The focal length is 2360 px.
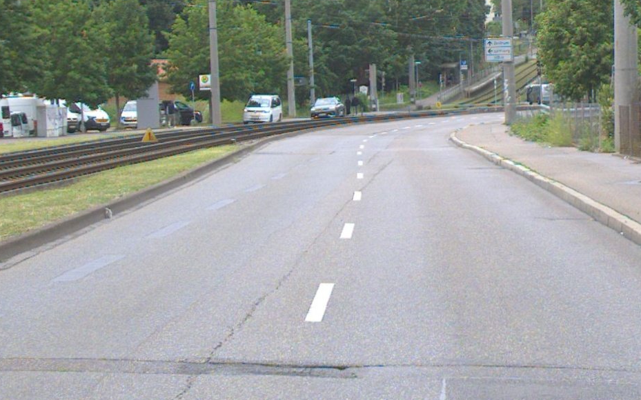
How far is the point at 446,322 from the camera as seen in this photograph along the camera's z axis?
52.5 feet

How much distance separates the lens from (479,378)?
1317cm

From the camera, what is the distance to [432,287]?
741 inches

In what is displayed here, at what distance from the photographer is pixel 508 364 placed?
13.6 metres

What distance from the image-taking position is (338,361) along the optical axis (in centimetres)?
1381

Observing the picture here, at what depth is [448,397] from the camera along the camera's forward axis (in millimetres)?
12172
